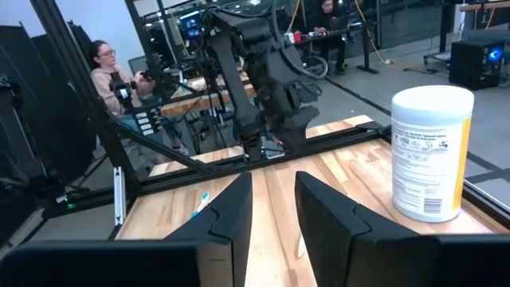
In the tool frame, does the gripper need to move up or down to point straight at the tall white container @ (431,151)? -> Down.
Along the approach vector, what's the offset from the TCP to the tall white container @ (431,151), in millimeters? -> Roughly 259 mm.
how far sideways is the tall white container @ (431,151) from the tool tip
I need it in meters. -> Right: 0.26 m.
